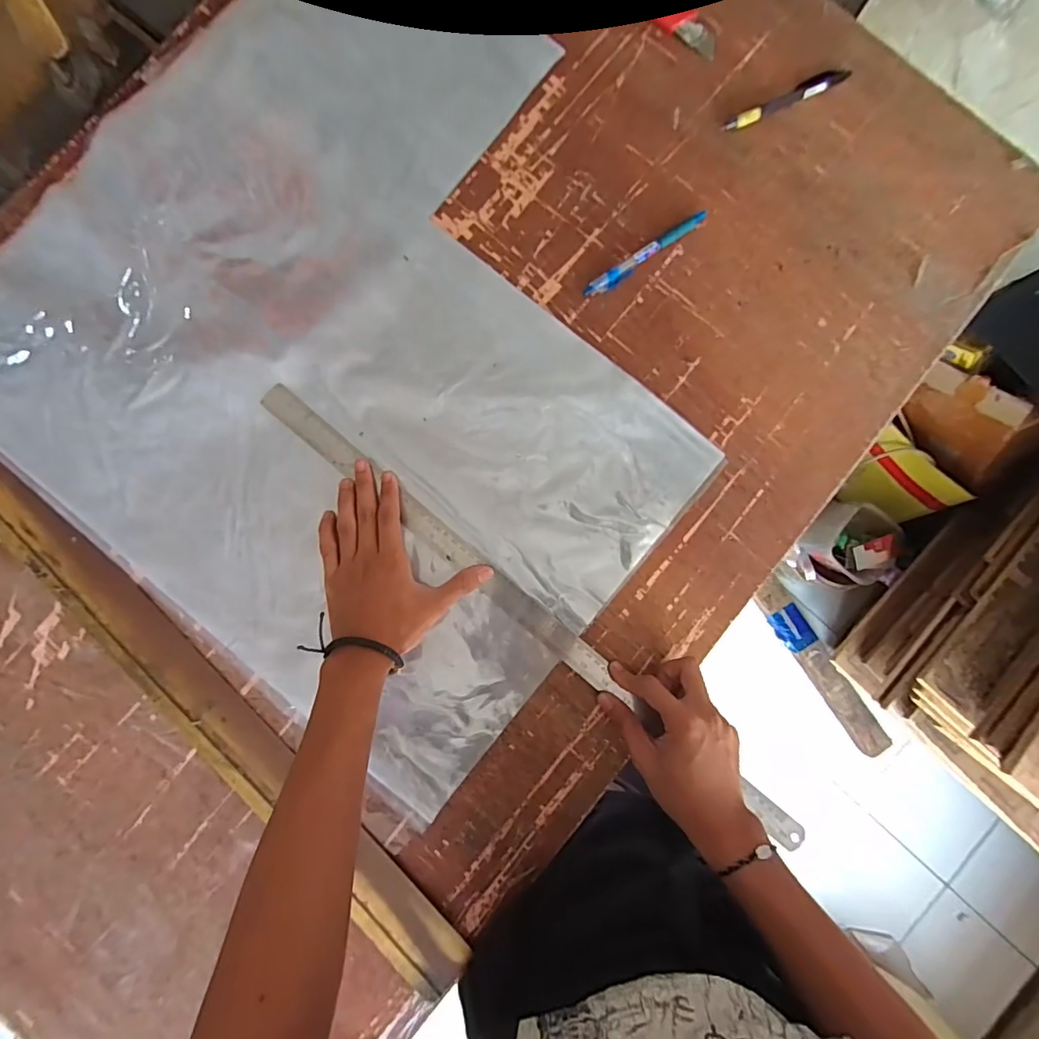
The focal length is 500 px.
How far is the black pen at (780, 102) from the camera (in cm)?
48.6
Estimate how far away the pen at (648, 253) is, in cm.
47.7
